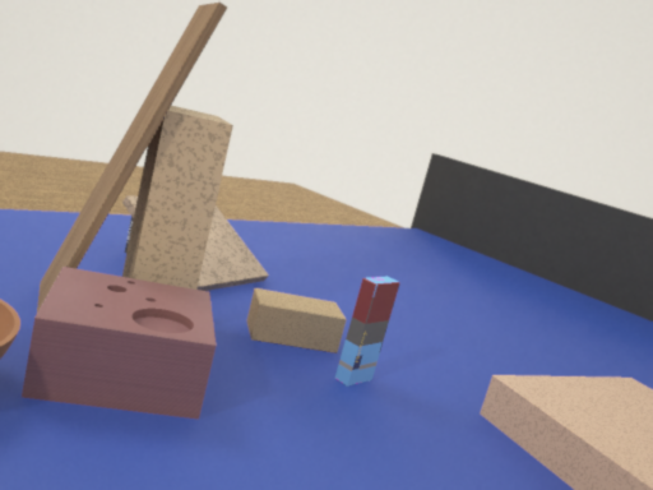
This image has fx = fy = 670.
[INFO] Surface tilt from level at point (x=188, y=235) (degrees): 90
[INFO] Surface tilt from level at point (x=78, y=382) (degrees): 90
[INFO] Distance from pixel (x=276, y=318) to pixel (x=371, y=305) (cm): 8
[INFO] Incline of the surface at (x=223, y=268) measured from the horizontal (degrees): 29
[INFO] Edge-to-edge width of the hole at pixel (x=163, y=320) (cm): 3
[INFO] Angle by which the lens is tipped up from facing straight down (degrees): 78
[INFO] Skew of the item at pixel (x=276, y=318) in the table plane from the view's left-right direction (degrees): 12
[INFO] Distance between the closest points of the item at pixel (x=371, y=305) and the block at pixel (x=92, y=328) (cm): 9
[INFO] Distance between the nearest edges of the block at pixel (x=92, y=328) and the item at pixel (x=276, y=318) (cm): 5
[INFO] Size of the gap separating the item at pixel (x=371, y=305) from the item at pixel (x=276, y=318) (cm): 3
